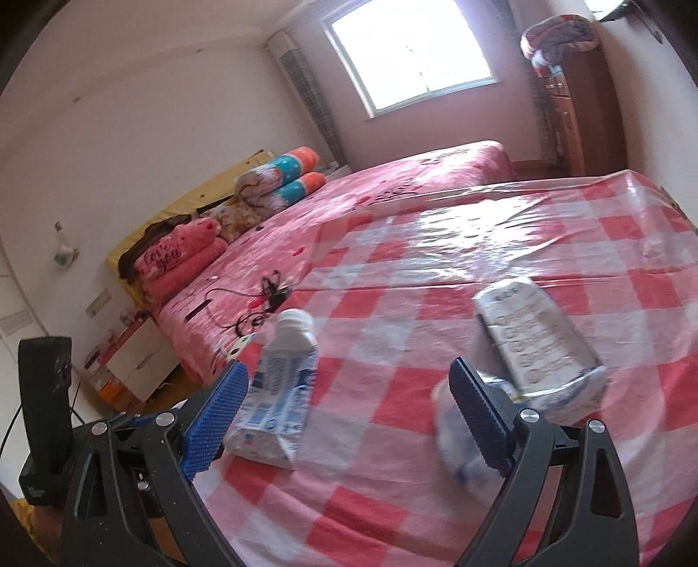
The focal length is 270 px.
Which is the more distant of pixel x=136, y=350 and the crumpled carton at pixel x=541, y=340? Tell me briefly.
That would be pixel x=136, y=350.
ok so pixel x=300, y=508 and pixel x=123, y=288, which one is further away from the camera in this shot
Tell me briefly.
I'd go with pixel x=123, y=288.
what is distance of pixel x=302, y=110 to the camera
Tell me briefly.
The depth is 8.8 feet.
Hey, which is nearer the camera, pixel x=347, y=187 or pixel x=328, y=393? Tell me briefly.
Going with pixel x=328, y=393.
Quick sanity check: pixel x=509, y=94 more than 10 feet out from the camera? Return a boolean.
False
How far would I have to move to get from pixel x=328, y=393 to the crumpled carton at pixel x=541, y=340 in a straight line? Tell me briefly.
About 0.6 feet.
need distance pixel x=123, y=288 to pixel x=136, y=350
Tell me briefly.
Around 1.8 feet.
